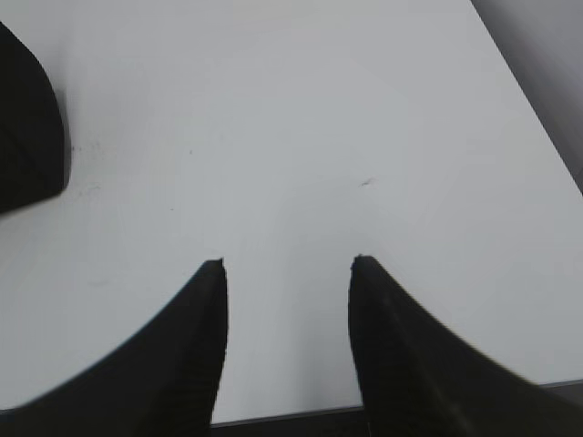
the bag @ (28,119) depth estimate: 36.3 centimeters
the bag @ (28,119) lateral position vs fingertips: left by 20.5 centimeters
